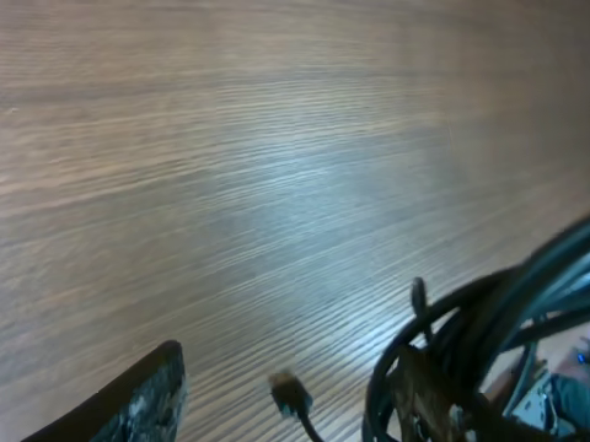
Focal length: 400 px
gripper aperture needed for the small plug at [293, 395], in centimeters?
From the image, the width of the small plug at [293, 395] is estimated at 2.4 centimeters.
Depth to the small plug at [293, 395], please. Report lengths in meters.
The range from the camera to the small plug at [293, 395] is 0.302 meters.
